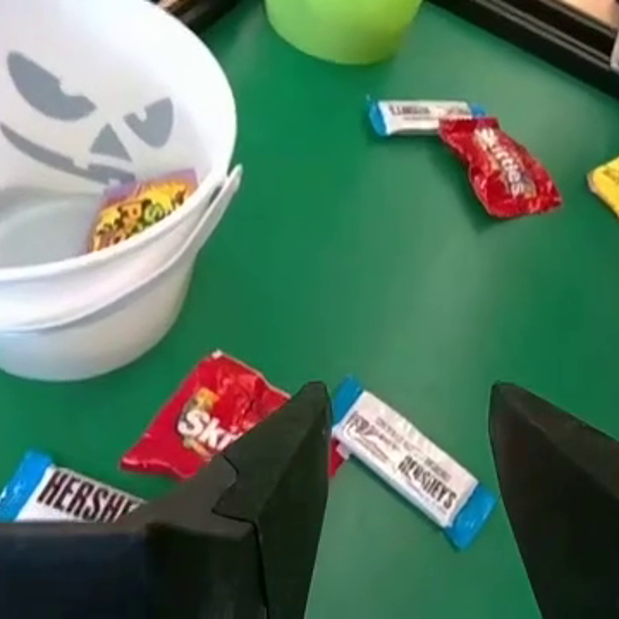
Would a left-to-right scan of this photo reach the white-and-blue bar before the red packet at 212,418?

no

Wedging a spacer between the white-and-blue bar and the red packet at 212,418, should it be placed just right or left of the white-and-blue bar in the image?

left

